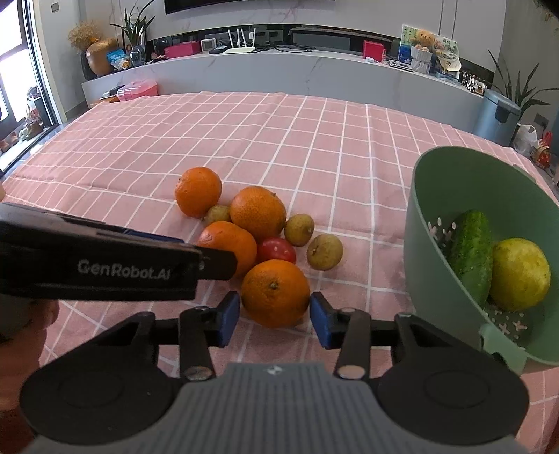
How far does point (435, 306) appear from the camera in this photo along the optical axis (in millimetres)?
120

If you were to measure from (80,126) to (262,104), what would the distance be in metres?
0.454

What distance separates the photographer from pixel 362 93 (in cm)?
136.5

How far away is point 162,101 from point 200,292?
1.611 ft

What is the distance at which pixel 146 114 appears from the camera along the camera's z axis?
443 millimetres

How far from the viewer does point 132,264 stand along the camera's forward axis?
0.080m

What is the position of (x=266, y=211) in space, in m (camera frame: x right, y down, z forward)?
(-0.007, -0.018, 0.193)

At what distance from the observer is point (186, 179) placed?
21.7 cm

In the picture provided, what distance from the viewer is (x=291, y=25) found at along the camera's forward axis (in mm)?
1348

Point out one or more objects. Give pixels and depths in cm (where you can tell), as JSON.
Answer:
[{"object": "cucumber", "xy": [472, 251], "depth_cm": 14.0}, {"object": "green colander", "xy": [440, 224], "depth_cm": 21.7}, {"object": "tabletop", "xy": [314, 140], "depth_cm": 33.3}, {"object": "bowl", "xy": [419, 224], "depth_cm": 12.3}, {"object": "oranges", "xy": [275, 293], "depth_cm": 14.8}, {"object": "lemon", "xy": [521, 274]}]

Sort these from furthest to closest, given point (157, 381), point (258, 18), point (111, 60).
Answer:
point (111, 60) > point (258, 18) > point (157, 381)

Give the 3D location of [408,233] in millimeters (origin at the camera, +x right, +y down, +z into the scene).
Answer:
(82, -2, 148)

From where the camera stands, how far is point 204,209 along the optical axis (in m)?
0.221

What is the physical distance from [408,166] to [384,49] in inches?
58.97

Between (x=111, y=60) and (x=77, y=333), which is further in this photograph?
(x=111, y=60)

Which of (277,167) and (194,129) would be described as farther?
(194,129)

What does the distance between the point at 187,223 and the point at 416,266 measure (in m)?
0.193

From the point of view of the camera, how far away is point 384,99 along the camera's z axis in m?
1.345
